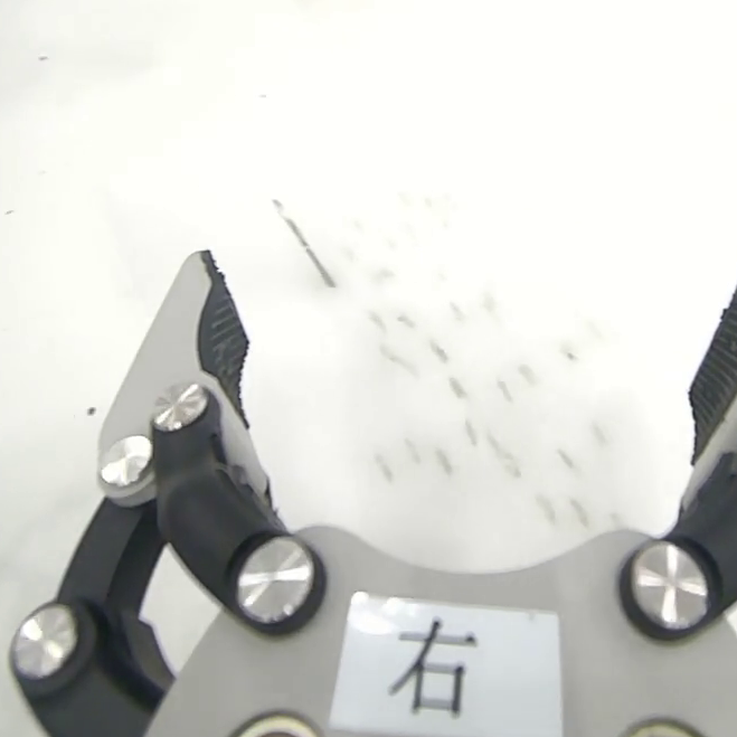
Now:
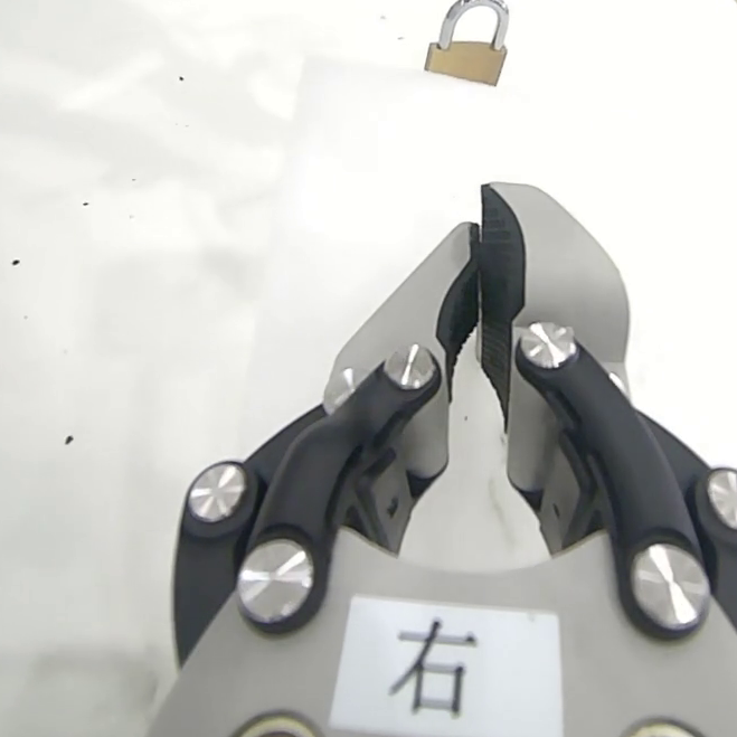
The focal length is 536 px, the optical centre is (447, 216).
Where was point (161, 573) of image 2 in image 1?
hidden
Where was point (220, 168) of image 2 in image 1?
[116, 130]
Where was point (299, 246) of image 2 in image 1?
[218, 174]
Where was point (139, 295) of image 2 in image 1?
[88, 275]
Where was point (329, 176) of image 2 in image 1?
[223, 97]
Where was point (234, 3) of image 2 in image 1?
out of view
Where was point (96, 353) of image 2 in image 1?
[72, 339]
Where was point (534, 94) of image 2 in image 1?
out of view
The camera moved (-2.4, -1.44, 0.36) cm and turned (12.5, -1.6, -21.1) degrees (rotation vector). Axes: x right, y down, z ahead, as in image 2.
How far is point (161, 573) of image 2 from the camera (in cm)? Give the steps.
Match in image 1: hidden, so can't triangulate
Depth by eye ~ 14.1 cm
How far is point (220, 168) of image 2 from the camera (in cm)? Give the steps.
Match in image 1: (116, 130)
Lens distortion: too large to triangulate
Depth by eye ~ 23.9 cm
